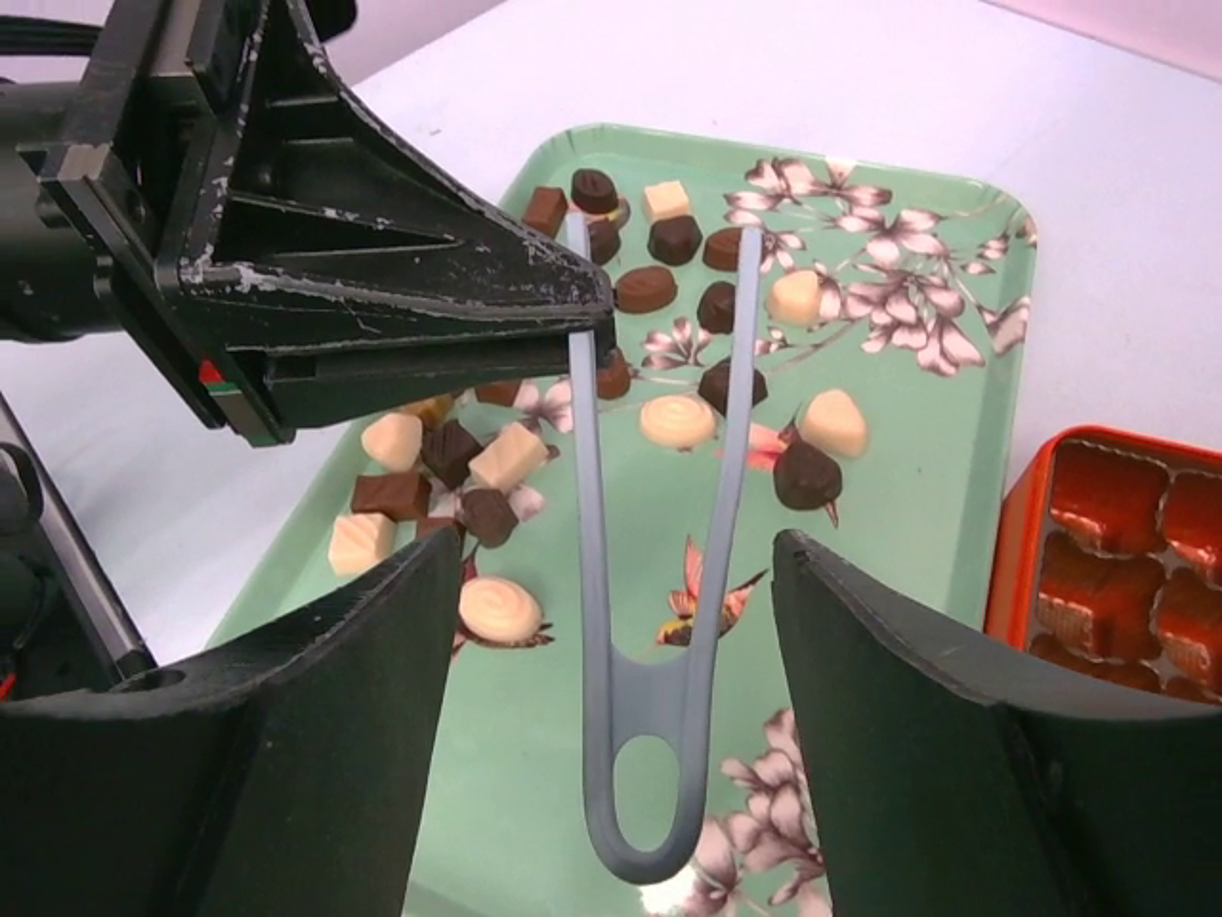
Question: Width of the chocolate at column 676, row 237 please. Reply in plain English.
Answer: 31 mm

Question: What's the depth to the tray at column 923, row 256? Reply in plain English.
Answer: That's 423 mm.

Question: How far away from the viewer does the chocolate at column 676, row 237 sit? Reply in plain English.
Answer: The chocolate at column 676, row 237 sits about 431 mm away.

